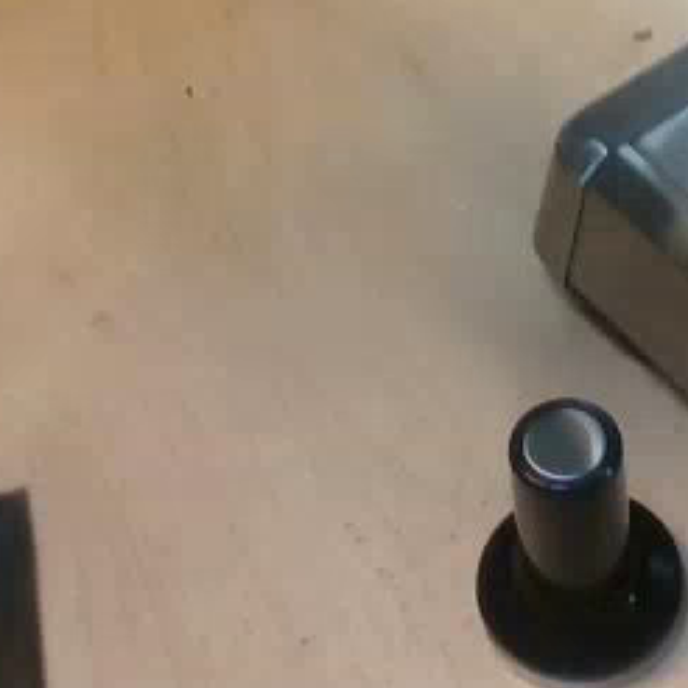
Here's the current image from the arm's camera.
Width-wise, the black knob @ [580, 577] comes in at 4.6 cm.
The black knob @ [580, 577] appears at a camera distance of 38.9 cm.
